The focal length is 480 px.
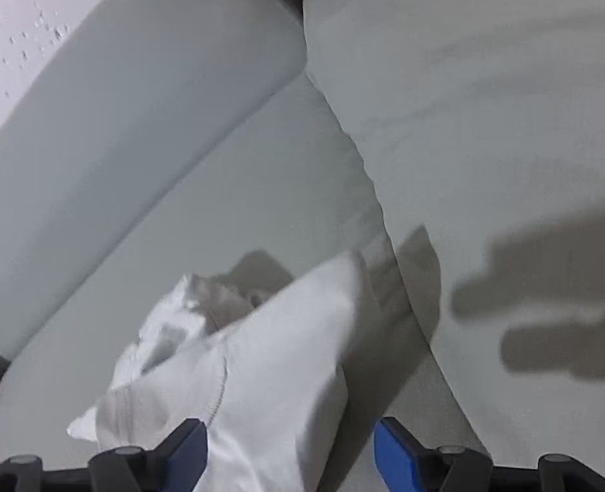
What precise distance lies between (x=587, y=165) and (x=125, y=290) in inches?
19.83

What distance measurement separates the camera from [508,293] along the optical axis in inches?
8.19

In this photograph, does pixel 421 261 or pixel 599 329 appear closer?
pixel 599 329

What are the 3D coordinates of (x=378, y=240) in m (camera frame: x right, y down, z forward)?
(0.052, -0.004, 0.328)

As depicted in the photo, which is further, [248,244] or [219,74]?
[219,74]

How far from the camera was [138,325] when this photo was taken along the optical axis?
0.485 m

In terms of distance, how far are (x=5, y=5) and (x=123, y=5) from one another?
239mm

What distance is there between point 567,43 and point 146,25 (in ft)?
1.617

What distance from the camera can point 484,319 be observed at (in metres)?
0.219

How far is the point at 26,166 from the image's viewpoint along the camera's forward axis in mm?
625

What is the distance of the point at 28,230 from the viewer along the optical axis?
0.670m

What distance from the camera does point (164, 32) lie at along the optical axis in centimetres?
53.9

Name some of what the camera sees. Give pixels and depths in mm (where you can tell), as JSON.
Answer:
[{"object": "garment", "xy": [245, 385]}, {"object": "backrest", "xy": [115, 125], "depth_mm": 593}]

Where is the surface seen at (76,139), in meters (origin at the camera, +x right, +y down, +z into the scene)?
(-0.307, -0.155, 0.604)

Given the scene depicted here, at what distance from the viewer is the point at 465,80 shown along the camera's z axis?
26.4 cm

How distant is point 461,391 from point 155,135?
509mm

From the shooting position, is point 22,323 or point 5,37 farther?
point 22,323

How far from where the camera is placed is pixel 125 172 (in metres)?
0.619
